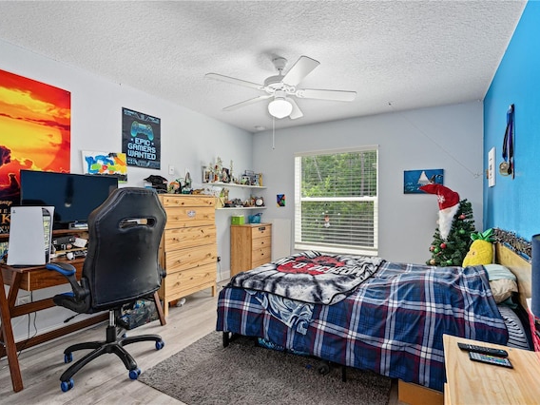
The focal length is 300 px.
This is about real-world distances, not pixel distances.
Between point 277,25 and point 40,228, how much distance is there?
2.17 metres

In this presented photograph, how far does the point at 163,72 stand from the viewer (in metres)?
2.91

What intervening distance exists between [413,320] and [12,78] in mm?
3444

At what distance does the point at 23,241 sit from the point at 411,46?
126 inches

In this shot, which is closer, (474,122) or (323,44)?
(323,44)

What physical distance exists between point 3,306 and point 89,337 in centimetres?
81

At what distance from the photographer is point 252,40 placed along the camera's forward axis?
7.47ft

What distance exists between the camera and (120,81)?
10.4 ft

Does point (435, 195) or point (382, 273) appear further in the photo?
point (435, 195)

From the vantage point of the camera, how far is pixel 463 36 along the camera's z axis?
2147mm

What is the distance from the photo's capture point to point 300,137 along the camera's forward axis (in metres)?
4.76

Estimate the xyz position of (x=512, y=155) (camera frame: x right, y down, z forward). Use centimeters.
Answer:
(177, -34, 206)

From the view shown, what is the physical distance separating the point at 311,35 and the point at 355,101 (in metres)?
1.57

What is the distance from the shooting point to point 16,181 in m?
2.49

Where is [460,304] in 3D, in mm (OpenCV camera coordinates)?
(1122, 600, 1682)

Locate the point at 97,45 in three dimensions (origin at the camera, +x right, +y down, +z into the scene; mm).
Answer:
(-1376, -1261, 2431)

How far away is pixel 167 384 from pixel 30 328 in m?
1.52

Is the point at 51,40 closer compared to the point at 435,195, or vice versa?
the point at 51,40

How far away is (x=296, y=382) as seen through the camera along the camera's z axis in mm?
1930

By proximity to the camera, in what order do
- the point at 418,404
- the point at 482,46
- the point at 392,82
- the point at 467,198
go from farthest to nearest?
the point at 467,198
the point at 392,82
the point at 482,46
the point at 418,404

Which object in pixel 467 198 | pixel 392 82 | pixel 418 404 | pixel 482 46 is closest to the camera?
pixel 418 404

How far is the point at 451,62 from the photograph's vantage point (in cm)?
255

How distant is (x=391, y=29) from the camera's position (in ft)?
6.86
